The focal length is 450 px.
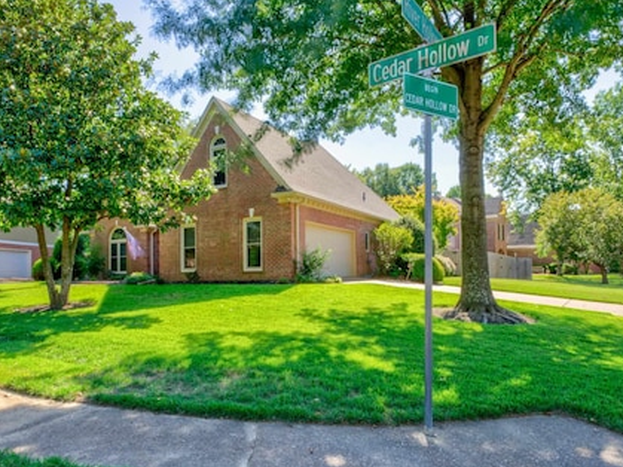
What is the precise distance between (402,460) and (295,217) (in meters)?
13.0

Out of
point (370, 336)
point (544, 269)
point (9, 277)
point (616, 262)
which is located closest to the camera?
point (370, 336)

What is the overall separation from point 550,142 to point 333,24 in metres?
8.52

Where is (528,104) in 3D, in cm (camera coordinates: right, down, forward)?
(564, -333, 1255)

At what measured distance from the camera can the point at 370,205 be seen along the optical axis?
22.2m

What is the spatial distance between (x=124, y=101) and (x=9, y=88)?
2.28m

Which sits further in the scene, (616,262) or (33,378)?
(616,262)

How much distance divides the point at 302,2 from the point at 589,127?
9498 mm

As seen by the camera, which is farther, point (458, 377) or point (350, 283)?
point (350, 283)

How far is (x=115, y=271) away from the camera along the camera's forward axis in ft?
67.1

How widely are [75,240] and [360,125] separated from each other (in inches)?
321

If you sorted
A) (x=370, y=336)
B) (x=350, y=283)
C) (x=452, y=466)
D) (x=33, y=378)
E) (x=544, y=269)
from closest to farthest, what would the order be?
(x=452, y=466) → (x=33, y=378) → (x=370, y=336) → (x=350, y=283) → (x=544, y=269)

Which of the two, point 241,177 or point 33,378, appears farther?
point 241,177

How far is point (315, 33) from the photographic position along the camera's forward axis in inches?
338

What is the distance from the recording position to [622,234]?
926 inches

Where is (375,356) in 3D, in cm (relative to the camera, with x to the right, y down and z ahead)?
(83, 162, 589)

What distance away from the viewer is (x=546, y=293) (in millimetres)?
14134

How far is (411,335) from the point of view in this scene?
7.34m

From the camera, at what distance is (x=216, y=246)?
17386 millimetres

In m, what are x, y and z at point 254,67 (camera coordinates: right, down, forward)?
(-1.01, -2.85, 7.93)

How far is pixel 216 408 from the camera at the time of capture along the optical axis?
12.7 feet

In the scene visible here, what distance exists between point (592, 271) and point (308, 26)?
158 ft

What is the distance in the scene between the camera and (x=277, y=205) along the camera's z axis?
16.0 metres
